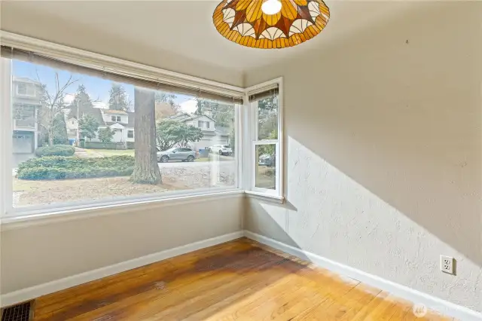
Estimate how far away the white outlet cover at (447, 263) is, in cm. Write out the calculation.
Edge pixels: (447, 256), (447, 273)
True span: about 12.8 cm
Span in pixels = 273 - 256 = 17 px
Focal length: about 250 px
Distance = focal length * true span / span in pixels = 250 * 12.8 / 17 = 188.2 cm
